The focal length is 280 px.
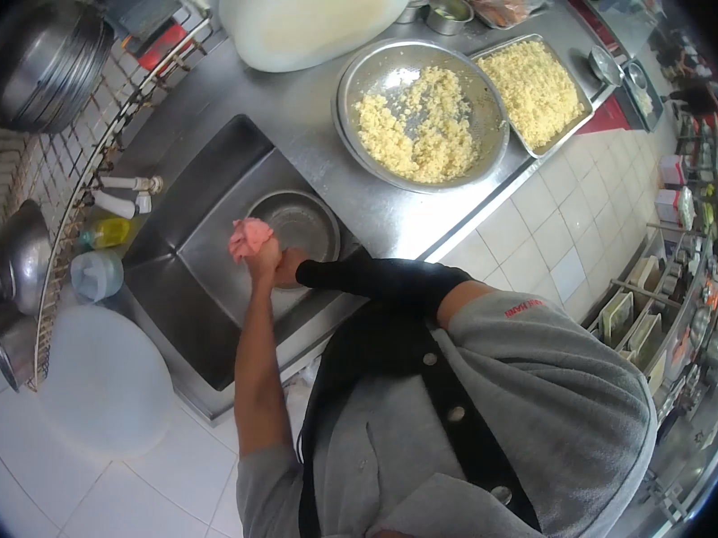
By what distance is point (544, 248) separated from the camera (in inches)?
59.45

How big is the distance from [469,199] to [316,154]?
1.222ft

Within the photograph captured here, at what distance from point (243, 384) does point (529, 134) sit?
0.821 m

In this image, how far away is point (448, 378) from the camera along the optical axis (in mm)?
224

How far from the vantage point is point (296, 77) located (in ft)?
1.805

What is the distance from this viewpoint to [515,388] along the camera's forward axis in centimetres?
16.1

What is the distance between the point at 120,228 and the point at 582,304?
265.7 cm

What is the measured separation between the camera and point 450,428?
0.172 meters

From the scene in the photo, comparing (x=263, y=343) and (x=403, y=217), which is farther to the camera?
(x=403, y=217)

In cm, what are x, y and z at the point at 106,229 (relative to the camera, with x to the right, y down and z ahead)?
(-69.2, -11.7, 51.6)

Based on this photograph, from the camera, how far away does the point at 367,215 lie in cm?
61.1

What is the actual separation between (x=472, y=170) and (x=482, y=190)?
0.125 meters

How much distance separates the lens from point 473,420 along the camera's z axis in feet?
0.549

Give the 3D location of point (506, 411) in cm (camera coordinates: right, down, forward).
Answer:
(10.3, 9.7, 15.3)

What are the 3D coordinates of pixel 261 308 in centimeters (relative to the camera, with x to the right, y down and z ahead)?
(-17.6, 7.1, 47.5)

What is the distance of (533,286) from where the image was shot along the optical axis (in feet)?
5.070

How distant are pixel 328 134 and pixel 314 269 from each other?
12.04 inches

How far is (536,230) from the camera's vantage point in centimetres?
150.7

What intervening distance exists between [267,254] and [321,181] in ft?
0.668
